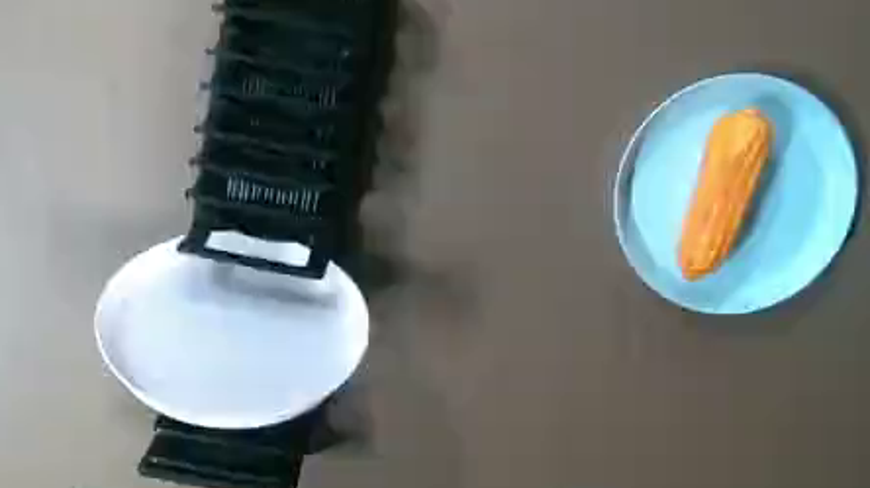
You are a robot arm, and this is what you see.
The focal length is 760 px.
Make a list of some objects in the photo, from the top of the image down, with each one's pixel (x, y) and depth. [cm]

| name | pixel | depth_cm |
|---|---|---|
| orange corn cob | [737, 149] | 55.5 |
| light blue plate | [806, 210] | 59.4 |
| white plate | [202, 341] | 53.1 |

